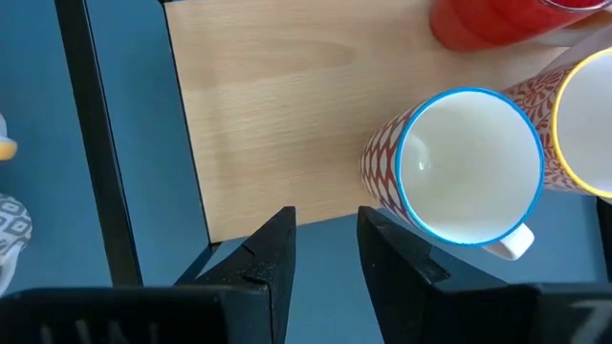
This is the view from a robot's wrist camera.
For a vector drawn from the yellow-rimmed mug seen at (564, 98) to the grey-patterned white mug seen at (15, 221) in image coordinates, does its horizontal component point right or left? left
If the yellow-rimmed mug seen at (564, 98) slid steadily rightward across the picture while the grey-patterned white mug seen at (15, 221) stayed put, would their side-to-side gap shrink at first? no
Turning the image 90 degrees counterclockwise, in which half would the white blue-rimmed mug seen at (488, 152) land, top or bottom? top
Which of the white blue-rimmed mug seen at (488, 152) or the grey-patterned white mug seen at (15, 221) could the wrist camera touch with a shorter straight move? the white blue-rimmed mug
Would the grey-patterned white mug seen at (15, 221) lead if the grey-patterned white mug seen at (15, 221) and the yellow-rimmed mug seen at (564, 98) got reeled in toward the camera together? no
